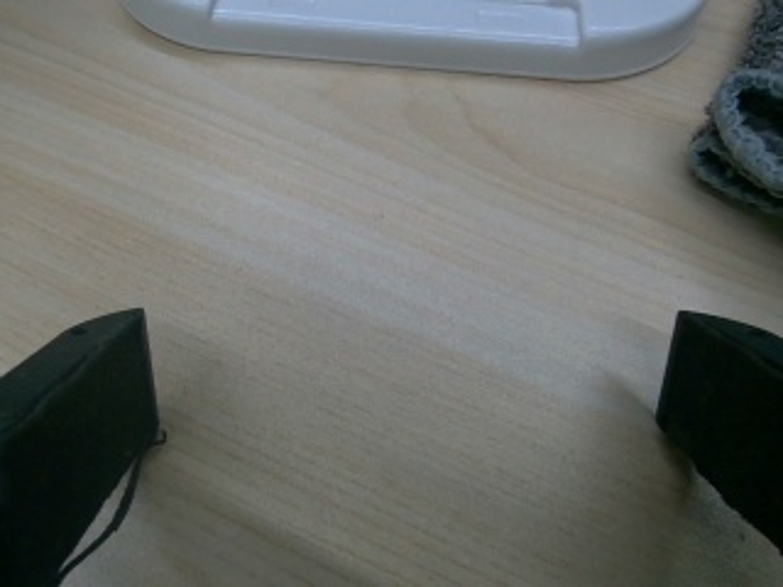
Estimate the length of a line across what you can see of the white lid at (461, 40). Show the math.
Physical size ~ 13.6 cm
Edges: (172, 40), (688, 40)
Apparent size = 688 - 172 = 516 px
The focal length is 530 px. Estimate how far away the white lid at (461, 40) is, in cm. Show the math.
Depth = focal length * physical size / apparent size = 530 * 13.6 / 516 = 14.0 cm
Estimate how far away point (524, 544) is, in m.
0.088
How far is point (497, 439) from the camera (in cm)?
9.6
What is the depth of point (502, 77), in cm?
13.8
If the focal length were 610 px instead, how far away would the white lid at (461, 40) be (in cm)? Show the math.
Depth = focal length * physical size / apparent size = 610 * 13.6 / 516 = 16.1 cm
